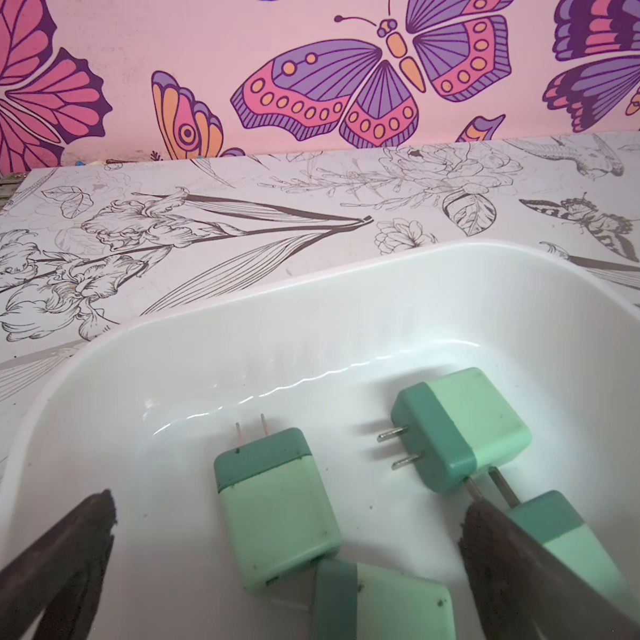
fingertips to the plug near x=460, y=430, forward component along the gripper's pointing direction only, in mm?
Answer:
57
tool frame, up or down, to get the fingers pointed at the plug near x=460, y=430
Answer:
down
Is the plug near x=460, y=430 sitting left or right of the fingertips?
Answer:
right
